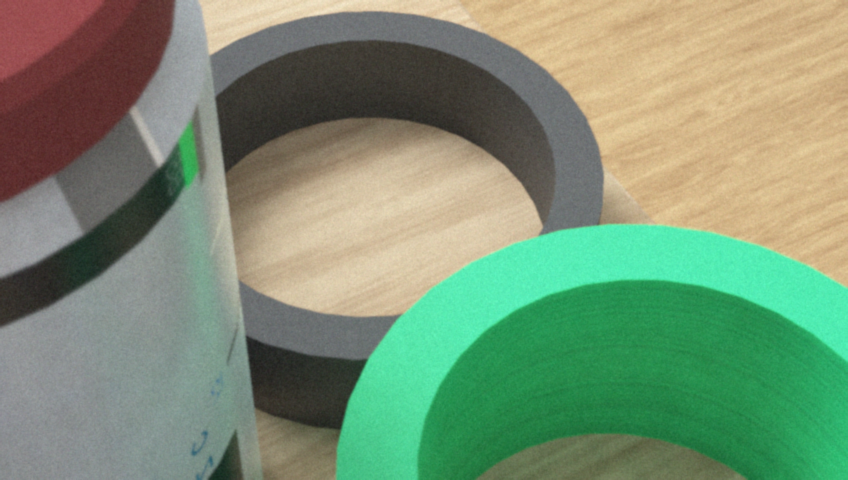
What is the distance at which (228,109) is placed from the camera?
30.7 cm

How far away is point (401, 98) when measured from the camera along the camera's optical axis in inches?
12.81

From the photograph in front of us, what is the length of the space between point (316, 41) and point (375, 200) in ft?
0.122

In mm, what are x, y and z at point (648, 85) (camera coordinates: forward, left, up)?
(1661, -261, 180)

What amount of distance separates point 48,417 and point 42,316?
0.018 m

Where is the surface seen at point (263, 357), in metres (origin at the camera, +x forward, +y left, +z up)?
(0.263, 0.030, -0.022)

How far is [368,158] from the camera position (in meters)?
0.323

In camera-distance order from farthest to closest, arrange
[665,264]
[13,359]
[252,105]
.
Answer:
[252,105], [665,264], [13,359]

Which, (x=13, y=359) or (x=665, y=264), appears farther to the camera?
(x=665, y=264)

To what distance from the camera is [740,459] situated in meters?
0.268

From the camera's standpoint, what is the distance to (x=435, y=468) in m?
0.245

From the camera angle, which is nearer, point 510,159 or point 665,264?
point 665,264

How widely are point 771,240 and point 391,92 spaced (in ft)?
4.086

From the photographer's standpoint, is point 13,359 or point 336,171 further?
point 336,171

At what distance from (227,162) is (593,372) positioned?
0.103 metres

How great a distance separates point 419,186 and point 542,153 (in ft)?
0.104

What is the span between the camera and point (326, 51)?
31.3cm

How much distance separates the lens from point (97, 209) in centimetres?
15.1

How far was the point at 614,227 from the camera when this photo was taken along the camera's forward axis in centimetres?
24.7

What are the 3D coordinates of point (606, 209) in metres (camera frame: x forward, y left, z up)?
(0.314, -0.040, 0.007)

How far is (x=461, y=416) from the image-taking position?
245mm

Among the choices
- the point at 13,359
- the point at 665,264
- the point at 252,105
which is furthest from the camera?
the point at 252,105
